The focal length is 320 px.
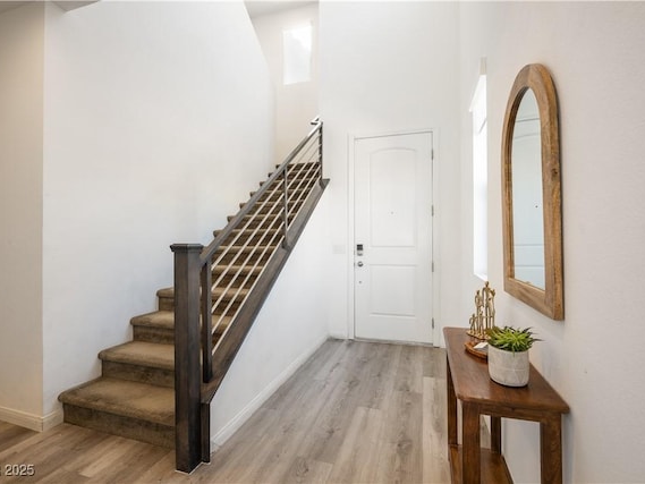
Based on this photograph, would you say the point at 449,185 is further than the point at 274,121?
No

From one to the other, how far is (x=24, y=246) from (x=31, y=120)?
0.76 meters

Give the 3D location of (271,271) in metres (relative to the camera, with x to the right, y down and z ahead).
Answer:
(-0.37, 0.21, 2.36)

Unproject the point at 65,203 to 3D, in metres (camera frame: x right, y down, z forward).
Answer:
(-1.62, -0.24, 2.09)

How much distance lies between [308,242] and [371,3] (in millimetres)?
2864

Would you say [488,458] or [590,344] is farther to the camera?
[488,458]

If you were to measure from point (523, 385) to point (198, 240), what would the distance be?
2.96 m

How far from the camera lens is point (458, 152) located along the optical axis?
329 centimetres

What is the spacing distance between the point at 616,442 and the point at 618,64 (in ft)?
2.62

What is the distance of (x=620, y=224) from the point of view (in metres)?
0.65

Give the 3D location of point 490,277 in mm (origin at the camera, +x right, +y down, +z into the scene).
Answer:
(985, 206, 1856)

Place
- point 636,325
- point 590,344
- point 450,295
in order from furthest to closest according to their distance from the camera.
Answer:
1. point 450,295
2. point 590,344
3. point 636,325

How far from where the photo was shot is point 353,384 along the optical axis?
2530 mm

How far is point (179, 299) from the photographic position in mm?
1599

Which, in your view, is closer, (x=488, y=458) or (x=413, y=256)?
(x=488, y=458)

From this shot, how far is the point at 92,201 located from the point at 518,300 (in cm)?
262

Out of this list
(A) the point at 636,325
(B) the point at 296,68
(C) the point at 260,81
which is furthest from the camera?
(B) the point at 296,68

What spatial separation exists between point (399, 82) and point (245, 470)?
372cm

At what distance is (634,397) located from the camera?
603 millimetres

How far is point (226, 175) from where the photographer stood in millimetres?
3726

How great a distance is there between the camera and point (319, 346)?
11.2ft

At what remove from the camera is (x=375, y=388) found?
2.47 metres

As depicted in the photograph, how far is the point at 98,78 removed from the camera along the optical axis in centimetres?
229
